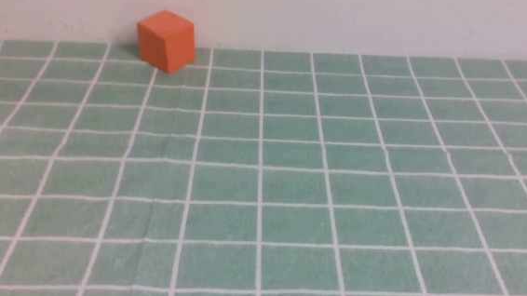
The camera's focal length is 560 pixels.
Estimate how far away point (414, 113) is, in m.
0.50
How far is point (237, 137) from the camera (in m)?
0.44
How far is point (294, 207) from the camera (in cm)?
38.5
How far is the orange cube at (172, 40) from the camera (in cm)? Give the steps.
Actual size ≈ 4.8 cm
Edges: (140, 44), (193, 38)
Apparent size = √((193 − 140)² + (44 − 38)²) = 53 px
Distance = focal length × actual size / apparent size = 560 × 4.8 / 53 = 50.7 cm
